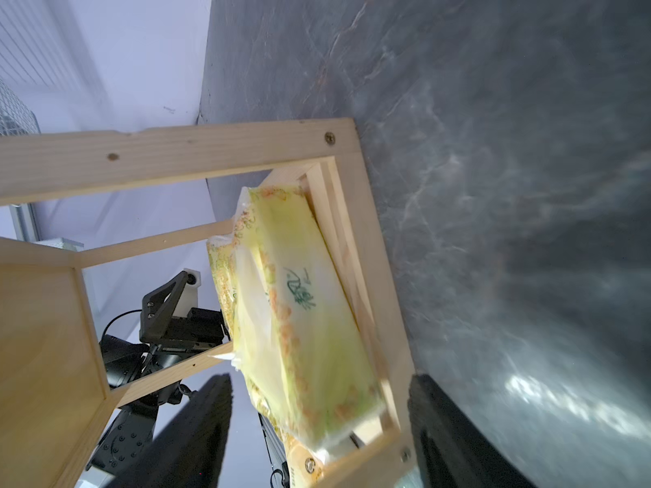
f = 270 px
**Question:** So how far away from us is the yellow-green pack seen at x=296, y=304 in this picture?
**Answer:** 14.1 cm

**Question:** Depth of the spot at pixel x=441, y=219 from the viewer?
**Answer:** 12.0 cm

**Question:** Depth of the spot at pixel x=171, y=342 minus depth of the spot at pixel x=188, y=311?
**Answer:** -6.2 cm

